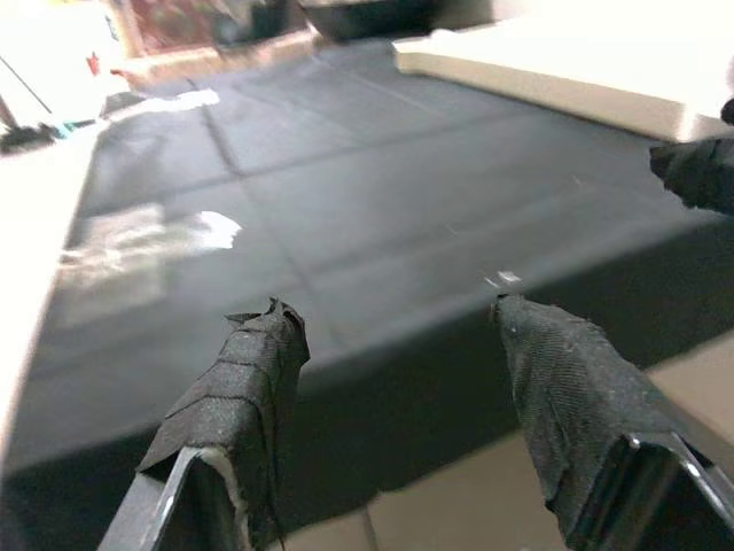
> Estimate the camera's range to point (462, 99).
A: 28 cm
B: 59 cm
B
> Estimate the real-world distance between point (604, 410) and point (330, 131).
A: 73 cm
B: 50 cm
B
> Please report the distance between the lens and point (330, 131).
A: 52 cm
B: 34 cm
A
